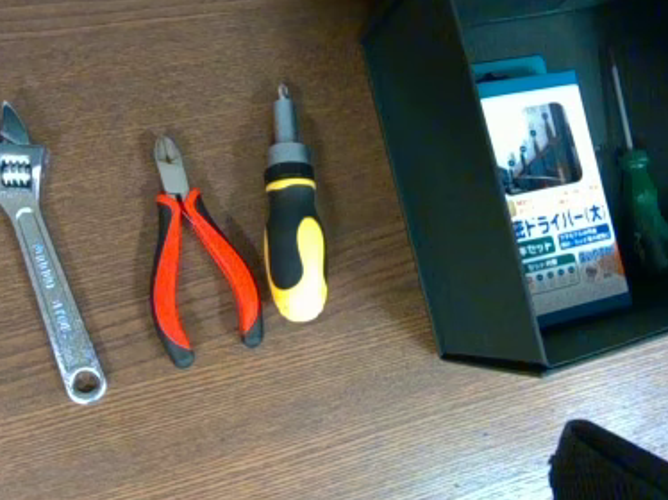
pointing line of jaws within 20 millimeters of the yellow screwdriver
Answer: Nope.
How far is the silver wrench laterally from where the fingertips are?
Answer: 118 millimeters left.
Along the direction of approach, how far does the yellow screwdriver lie ahead of the tips?
Answer: 177 millimeters.
Along the approach vector, what's the offset from the TCP to the silver wrench?
Answer: 185 millimeters.
